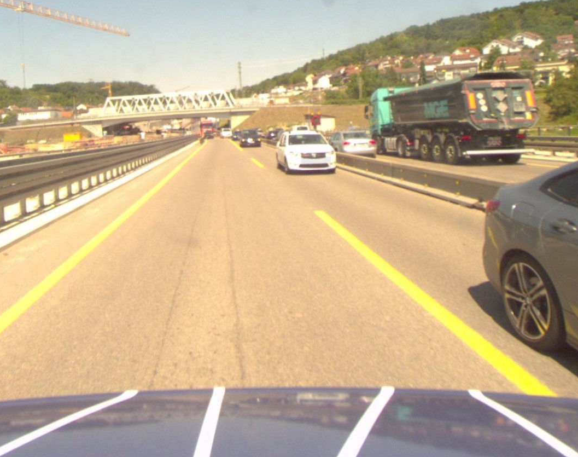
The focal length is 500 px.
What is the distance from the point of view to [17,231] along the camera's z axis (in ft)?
27.2

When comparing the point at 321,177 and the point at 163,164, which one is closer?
the point at 321,177

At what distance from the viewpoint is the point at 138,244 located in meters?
7.57

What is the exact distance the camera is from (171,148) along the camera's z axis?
37.1 meters

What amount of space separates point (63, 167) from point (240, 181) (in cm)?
674

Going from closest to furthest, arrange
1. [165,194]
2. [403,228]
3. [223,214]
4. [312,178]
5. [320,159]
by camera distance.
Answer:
[403,228], [223,214], [165,194], [312,178], [320,159]

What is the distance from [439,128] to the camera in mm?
21184

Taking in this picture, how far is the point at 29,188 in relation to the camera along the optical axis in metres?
8.78

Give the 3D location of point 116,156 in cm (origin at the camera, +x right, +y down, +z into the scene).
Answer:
(-604, -247, 1657)

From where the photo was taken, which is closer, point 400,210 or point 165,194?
point 400,210

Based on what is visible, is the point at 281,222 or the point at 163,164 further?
the point at 163,164

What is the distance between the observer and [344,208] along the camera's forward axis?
10.7 m

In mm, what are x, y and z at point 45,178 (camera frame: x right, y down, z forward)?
(-5043, -980, 9683)

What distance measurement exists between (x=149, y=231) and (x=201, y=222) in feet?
3.74

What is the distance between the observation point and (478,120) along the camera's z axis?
17269 millimetres

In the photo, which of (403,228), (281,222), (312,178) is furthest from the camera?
(312,178)

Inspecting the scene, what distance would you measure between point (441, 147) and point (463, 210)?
55.3 feet

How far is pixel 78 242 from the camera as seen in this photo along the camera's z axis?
7.80m

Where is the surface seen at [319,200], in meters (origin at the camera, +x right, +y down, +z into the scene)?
(0.65, -0.70, 11.88)

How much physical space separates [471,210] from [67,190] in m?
10.3

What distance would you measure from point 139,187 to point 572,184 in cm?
1349

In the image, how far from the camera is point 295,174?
60.5ft

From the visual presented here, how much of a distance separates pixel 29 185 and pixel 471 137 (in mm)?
15021
